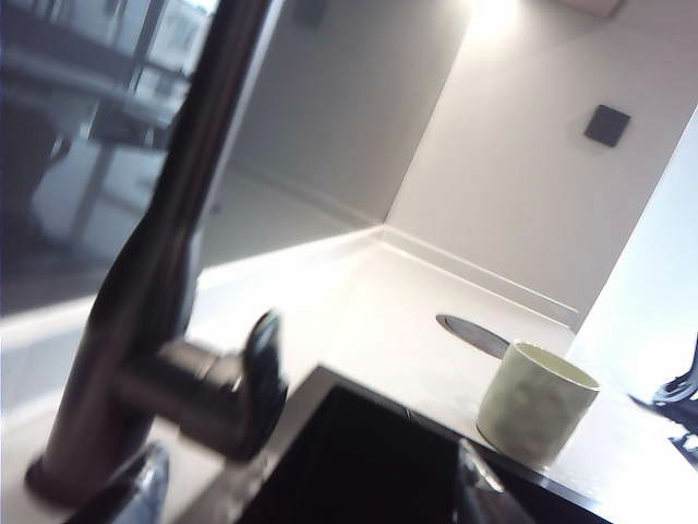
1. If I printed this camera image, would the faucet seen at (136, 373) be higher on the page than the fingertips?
Yes
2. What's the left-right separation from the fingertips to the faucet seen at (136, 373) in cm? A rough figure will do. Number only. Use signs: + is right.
-8
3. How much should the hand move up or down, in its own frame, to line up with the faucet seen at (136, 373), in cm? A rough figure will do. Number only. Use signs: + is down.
6
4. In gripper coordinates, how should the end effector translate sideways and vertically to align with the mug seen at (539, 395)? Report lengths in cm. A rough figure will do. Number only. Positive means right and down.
17, 25
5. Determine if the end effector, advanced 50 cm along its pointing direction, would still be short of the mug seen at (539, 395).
No
